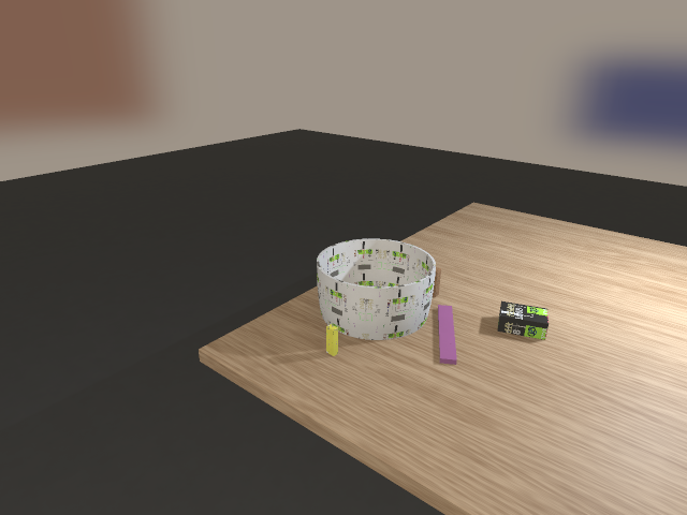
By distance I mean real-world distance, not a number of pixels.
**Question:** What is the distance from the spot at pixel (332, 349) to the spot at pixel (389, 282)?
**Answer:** 290 mm

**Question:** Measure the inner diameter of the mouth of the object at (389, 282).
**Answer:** 227 mm

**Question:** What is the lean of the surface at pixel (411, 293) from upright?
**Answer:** 1°

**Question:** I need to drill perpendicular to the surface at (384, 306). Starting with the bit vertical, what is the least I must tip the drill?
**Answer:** 89°

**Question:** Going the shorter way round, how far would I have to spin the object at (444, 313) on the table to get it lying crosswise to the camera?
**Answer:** 81°

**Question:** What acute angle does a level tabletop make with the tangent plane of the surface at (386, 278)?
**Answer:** 83°

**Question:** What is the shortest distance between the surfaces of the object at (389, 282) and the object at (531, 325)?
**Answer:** 132 mm

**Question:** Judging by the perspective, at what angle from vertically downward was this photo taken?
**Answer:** 66°

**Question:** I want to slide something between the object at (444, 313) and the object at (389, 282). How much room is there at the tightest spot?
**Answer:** 19 mm

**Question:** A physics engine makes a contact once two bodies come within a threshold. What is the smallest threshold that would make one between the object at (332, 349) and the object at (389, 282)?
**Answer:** 51 mm

